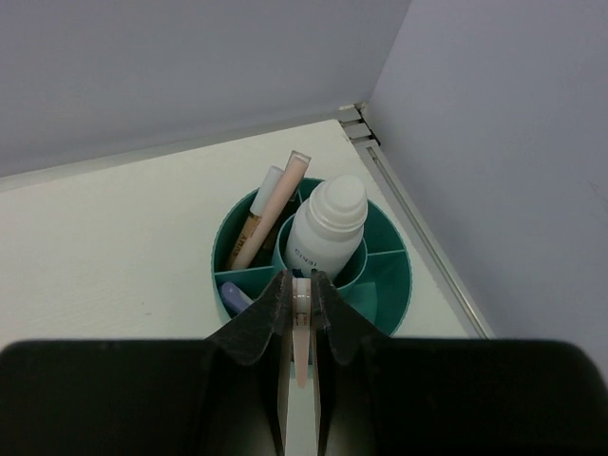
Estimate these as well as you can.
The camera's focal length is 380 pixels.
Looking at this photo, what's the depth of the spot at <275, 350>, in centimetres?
Maybe 9cm.
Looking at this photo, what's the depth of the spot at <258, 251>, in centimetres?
Maybe 30cm.
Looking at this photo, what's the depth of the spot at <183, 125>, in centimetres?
Maybe 42cm.
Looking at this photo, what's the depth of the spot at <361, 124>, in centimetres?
Maybe 50cm.
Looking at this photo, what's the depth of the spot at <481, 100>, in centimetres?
Maybe 36cm.
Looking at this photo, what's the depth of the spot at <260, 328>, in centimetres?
Maybe 9cm.
